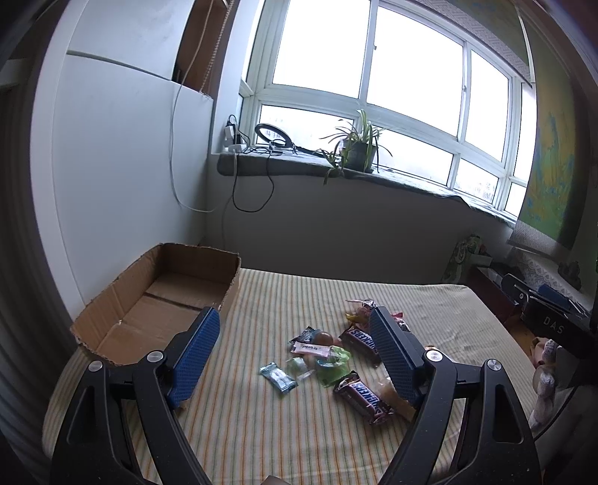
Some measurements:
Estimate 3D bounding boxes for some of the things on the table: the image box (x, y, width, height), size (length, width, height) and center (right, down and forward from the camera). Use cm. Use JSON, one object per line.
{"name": "brown snickers bar", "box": [333, 371, 61, 54], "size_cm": [7.8, 3.8, 1.9], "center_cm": [7.7, 18.6, 21.7]}

